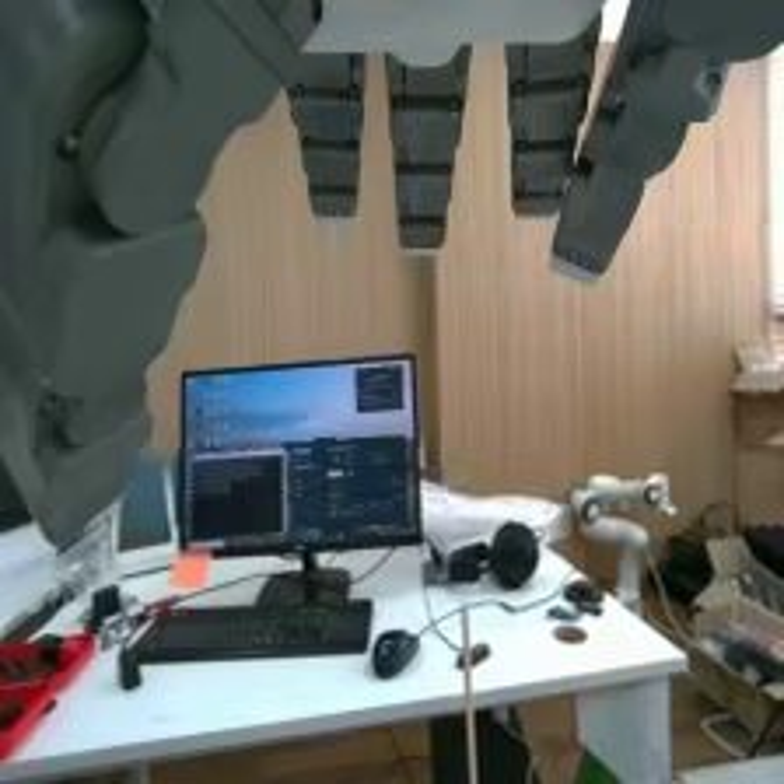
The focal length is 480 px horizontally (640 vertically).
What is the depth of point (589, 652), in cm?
80.4
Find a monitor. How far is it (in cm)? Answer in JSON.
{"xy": [313, 456], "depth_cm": 108.4}
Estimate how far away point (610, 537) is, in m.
2.530
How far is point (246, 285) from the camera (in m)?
2.766
